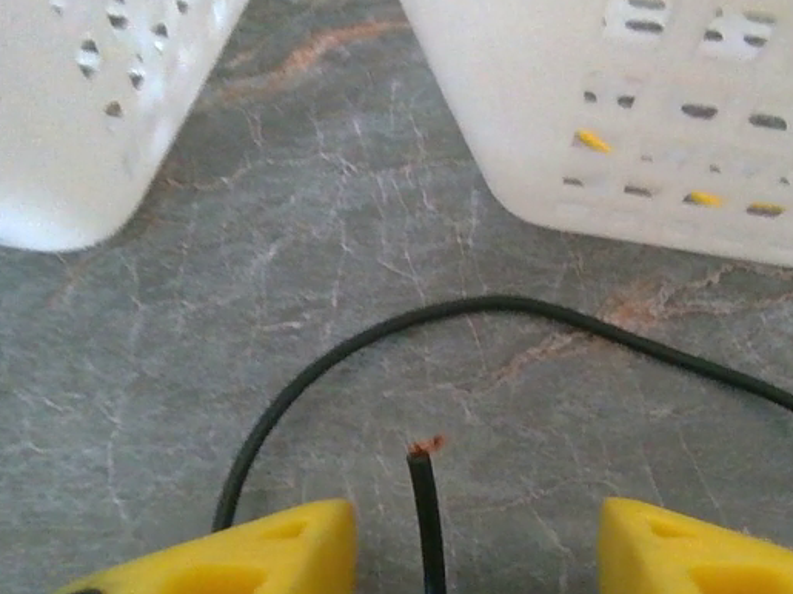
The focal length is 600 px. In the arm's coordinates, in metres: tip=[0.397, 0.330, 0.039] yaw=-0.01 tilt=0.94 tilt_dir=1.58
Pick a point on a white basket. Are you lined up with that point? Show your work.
White basket: at (772, 99)
Spot straight below the gripper: (480, 541)
Error right in the image ≈ 0.036 m
Error up in the image ≈ 0.042 m
Image right, in the arm's axes = (cos(yaw), sin(yaw)) = (cos(-0.01), sin(-0.01)) = (1.000, -0.010)
Image up, in the arm's axes = (-sin(yaw), cos(yaw)) = (0.010, 1.000)
Move = error right × image right + error up × image up = 0.036 × (1.000, -0.010) + 0.042 × (0.010, 1.000) = (0.036, 0.042) m
Target = tip + move = (0.397, 0.330) + (0.036, 0.042) = (0.433, 0.372) m
Length of the move = √(0.036² + 0.042²) = 0.055 m
Lined up (within 0.02 m)? 0.055 ≥ 0.02, so no
